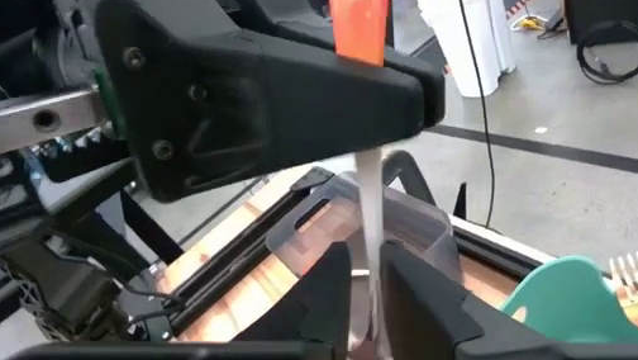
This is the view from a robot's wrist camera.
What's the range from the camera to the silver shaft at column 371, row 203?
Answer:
10.4 cm.
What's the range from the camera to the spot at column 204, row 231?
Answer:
254.0 cm.
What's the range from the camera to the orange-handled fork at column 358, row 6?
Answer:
9.0 cm.
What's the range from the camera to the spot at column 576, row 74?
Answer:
197.8 cm.
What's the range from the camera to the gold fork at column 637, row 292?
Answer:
26.5 cm.
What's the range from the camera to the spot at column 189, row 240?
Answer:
255.1 cm.
